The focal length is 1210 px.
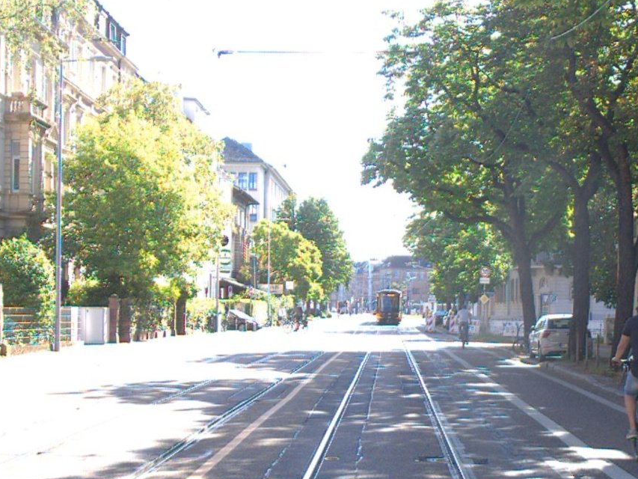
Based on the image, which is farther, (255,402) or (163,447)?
(255,402)

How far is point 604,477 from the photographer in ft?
37.5

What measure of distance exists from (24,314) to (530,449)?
2485cm

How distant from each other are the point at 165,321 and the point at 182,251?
6332mm

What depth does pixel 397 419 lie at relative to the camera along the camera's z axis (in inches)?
677

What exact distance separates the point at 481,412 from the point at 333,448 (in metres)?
5.29

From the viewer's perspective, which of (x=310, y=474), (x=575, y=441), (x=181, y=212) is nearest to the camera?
(x=310, y=474)

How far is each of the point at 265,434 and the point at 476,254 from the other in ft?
184

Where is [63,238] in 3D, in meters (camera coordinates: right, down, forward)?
(-11.97, -0.02, 57.17)

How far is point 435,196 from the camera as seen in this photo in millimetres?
49315

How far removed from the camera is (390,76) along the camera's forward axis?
113 ft

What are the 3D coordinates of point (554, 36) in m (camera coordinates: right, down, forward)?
(4.19, -3.44, 21.57)

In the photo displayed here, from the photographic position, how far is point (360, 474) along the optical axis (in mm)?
11393

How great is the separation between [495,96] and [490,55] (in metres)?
1.65

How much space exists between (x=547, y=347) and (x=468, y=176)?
1004 centimetres

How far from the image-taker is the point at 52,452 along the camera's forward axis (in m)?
13.4

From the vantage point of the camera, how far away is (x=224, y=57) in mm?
20422

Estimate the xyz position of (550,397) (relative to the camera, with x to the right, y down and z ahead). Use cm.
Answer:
(427, 279, 2211)

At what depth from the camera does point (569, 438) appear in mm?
14962

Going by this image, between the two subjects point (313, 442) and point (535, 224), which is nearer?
point (313, 442)

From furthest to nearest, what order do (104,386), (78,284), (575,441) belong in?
(78,284) > (104,386) > (575,441)

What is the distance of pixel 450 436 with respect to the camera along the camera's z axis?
15.2 meters

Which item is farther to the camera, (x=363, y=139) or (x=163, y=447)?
(x=363, y=139)
